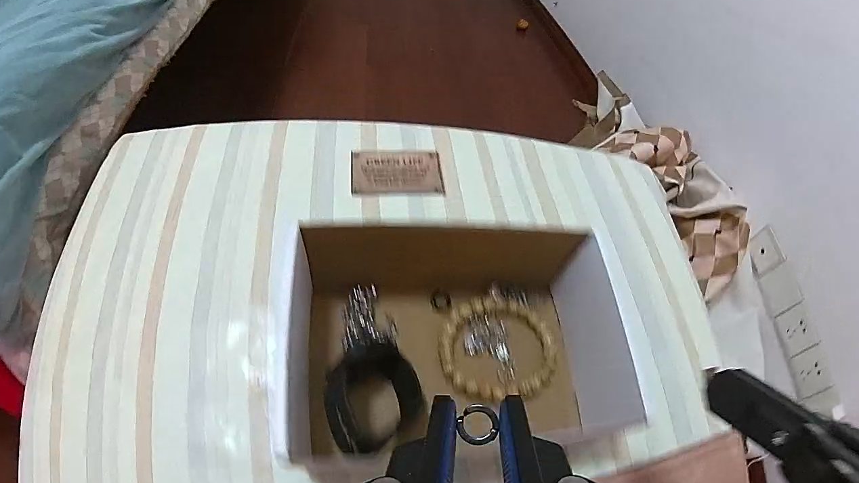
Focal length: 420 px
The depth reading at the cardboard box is 24.5 cm.
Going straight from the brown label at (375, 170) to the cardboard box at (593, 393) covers 23.4 cm.
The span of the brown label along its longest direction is 7.3 cm.
